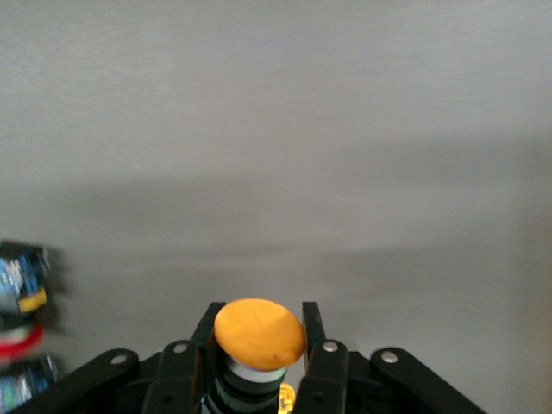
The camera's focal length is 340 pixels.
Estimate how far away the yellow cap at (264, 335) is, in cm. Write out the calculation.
Actual size ≈ 3.6 cm
Opposite edges: (217, 315), (302, 352)
Apparent size = sqrt((302 - 217)^2 + (352 - 315)^2) = 93 px
Distance from the camera = focal length * actual size / apparent size = 340 * 3.6 / 93 = 13.2 cm
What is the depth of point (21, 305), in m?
0.240
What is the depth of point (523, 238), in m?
0.240
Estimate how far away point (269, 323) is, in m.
0.130
